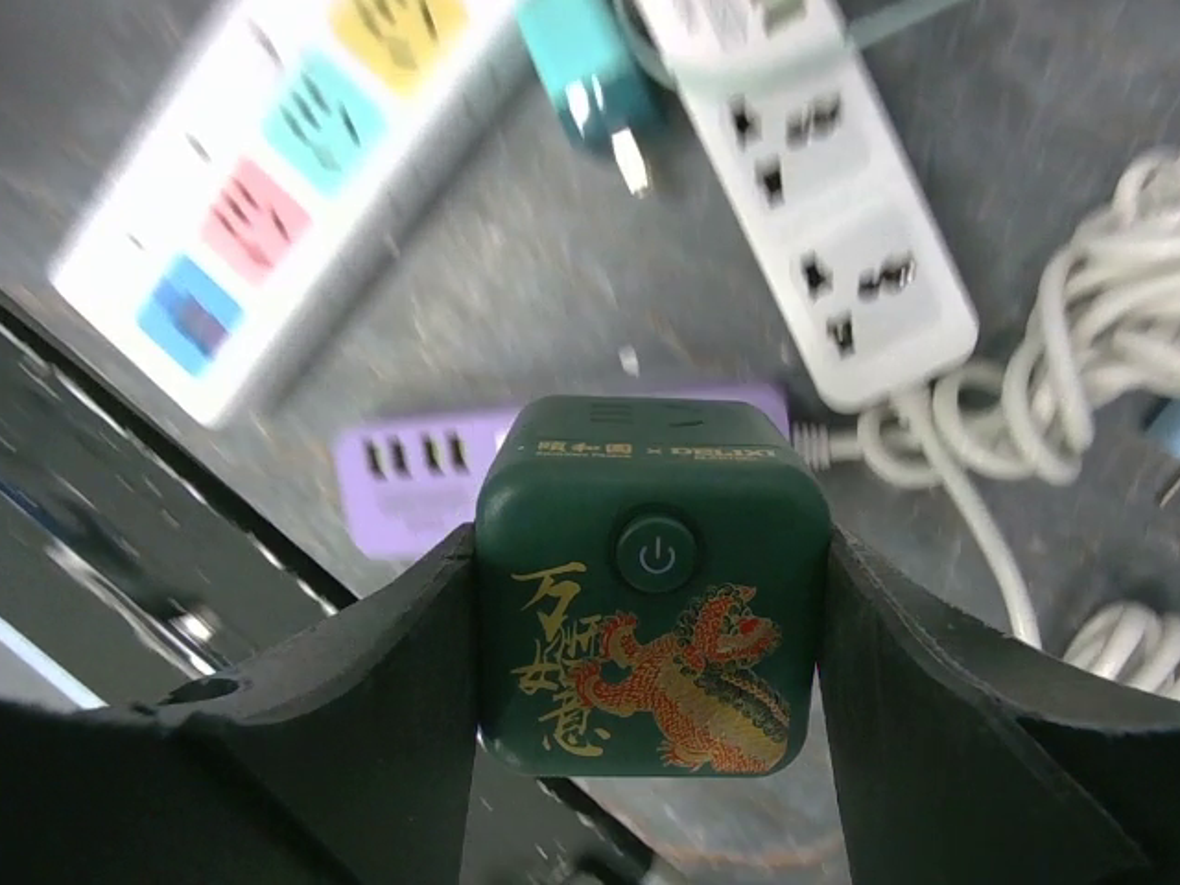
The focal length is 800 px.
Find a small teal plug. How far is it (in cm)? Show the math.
Position in the image: (592, 74)
Edge pixels: (555, 109), (640, 69)
Size in the image = √((640 − 555)² + (109 − 69)²) = 94 px
Real size ≈ 2.7 cm
Distance from the camera = focal length × real size ÷ size in the image = 800 × 2.7 ÷ 94 = 23.0 cm
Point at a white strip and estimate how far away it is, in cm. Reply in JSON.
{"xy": [32, 659], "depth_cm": 35.8}
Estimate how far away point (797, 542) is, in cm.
12.7
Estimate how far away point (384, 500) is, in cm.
28.2
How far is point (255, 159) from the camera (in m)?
0.263
